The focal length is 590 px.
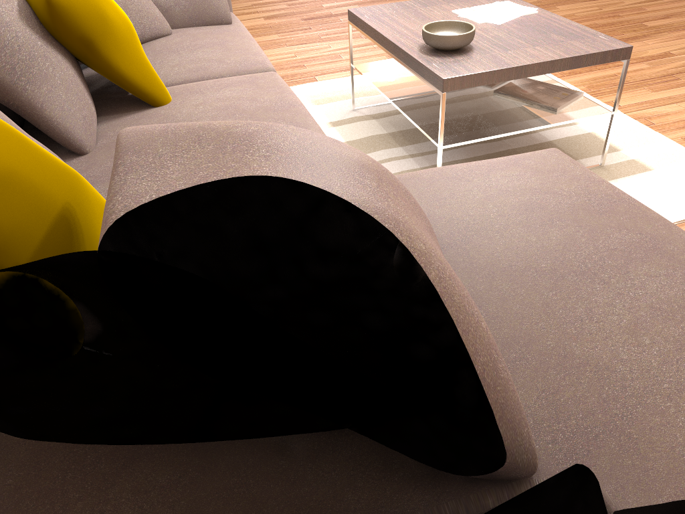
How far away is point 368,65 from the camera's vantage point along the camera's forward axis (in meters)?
3.23

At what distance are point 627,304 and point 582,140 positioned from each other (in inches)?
80.1

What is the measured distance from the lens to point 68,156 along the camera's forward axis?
73.5 inches

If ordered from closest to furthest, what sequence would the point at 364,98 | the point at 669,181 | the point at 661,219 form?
the point at 661,219
the point at 669,181
the point at 364,98

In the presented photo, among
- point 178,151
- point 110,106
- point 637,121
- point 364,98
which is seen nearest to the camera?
point 178,151

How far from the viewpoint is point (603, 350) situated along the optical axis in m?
1.07

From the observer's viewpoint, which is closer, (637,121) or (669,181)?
(669,181)

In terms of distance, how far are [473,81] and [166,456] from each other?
183 cm

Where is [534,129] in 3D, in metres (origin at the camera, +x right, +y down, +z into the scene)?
(0.81, -0.54, 2.52)

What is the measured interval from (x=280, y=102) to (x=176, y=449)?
56.7 inches

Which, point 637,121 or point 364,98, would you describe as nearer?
point 637,121

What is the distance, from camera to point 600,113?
8.53 feet

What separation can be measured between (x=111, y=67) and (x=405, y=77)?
1557 millimetres

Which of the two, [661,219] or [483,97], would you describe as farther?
[483,97]

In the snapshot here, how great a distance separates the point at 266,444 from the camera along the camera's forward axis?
951 millimetres

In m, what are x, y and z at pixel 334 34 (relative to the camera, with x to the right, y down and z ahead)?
(-0.06, -1.73, 4.60)

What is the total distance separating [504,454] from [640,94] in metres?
3.14

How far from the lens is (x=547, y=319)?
3.72 feet

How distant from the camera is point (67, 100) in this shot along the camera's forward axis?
6.05 feet

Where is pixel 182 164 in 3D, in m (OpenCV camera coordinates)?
(-0.26, -0.15, 0.96)

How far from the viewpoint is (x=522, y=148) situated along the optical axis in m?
2.94

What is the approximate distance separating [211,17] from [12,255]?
2.20 m

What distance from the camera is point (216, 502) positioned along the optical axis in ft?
2.90
